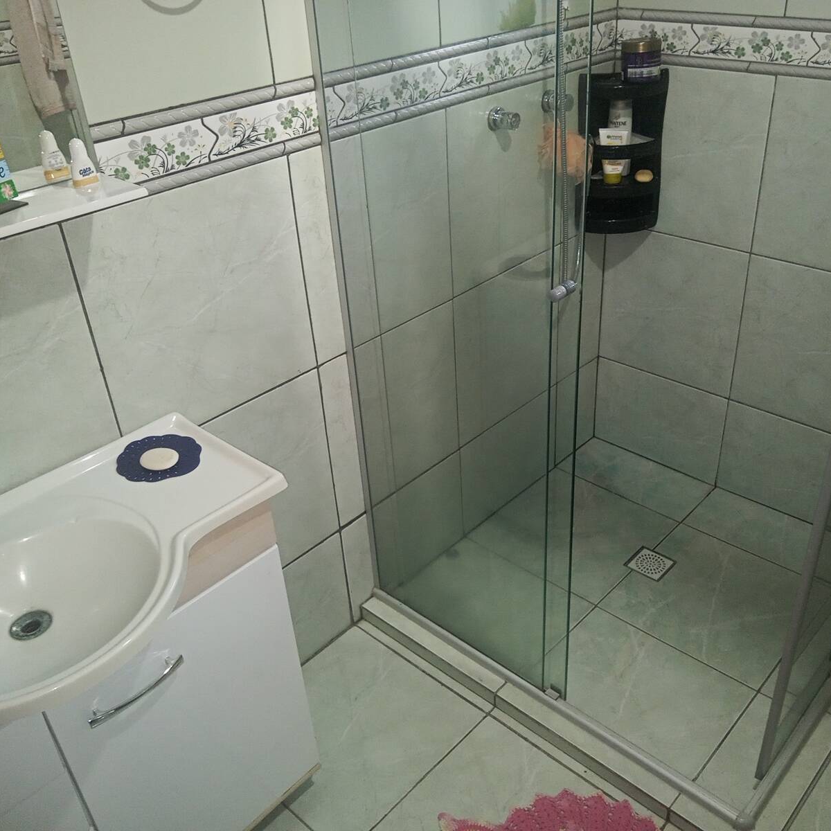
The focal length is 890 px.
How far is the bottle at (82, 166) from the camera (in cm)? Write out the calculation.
Endpoints: (76, 138), (81, 188)
Actual size ≈ 7.5 cm
Size in the image = √((81 - 76)² + (188 - 138)²) = 50 px
Distance from the camera = focal length × actual size / size in the image = 890 × 7.5 / 50 = 133.5 cm
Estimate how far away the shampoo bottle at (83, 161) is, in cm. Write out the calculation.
Endpoints: (76, 138), (86, 187)
Actual size ≈ 7.4 cm
Size in the image = √((86 - 76)² + (187 - 138)²) = 50 px
Distance from the camera = focal length × actual size / size in the image = 890 × 7.4 / 50 = 131.7 cm
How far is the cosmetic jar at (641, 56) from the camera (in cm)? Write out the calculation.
Endpoints: (641, 37), (641, 81)
Actual size ≈ 11.1 cm
Size in the image = 81 - 37 = 44 px
Distance from the camera = focal length × actual size / size in the image = 890 × 11.1 / 44 = 224.5 cm
